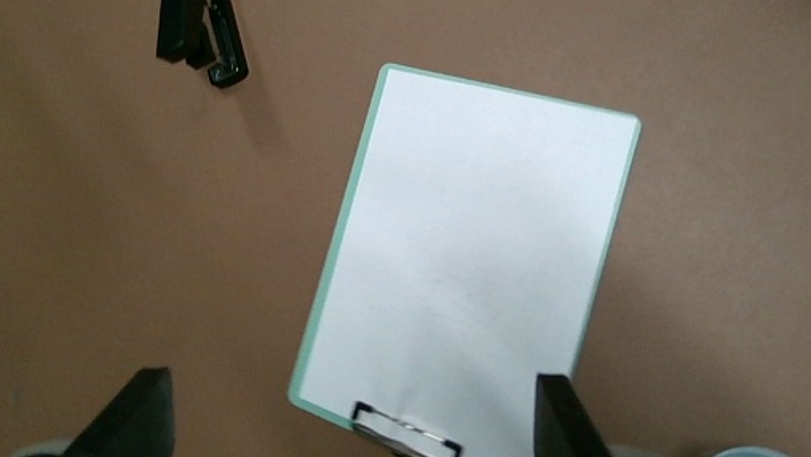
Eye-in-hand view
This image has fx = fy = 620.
[request] What distance separates the clipboard at column 468, row 288 from the camera, in centimeters?
[reply] 49.6
[request] Tell me the width of the clipboard at column 468, row 288 in the real world. Measure in centimeters.
[reply] 22.3
